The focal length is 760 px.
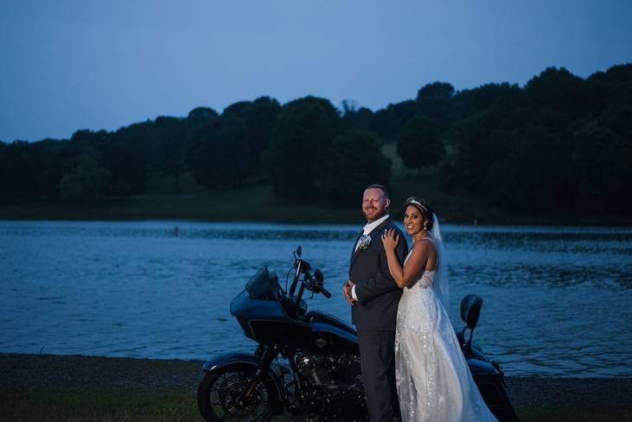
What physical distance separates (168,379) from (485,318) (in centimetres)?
1141

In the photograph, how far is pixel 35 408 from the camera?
8.66m

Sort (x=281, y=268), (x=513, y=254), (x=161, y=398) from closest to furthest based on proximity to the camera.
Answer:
1. (x=161, y=398)
2. (x=281, y=268)
3. (x=513, y=254)

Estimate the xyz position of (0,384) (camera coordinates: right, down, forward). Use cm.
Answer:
(-443, 243, 1062)

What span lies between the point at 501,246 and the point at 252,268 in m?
21.9

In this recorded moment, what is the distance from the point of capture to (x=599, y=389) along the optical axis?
1114 centimetres

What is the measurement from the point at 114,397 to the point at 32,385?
1717 mm

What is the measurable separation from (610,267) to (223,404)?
31511mm

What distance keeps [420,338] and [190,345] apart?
999 centimetres

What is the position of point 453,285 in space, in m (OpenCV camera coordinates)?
(5.18, 2.82, 28.72)

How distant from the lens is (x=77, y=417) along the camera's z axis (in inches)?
322

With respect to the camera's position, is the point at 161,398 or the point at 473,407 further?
the point at 161,398

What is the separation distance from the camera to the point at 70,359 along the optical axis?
1336 cm

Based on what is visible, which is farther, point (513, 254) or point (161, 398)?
point (513, 254)

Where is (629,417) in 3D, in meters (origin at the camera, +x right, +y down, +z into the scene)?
(3.48, 2.29, 8.51)

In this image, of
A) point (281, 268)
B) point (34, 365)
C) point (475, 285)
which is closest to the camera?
point (34, 365)

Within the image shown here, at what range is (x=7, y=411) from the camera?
27.7ft

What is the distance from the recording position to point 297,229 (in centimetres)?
7622

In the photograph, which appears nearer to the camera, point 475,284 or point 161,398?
point 161,398

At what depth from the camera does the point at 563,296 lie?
25735 millimetres

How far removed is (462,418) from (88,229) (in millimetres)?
74069

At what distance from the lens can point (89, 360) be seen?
13.4m
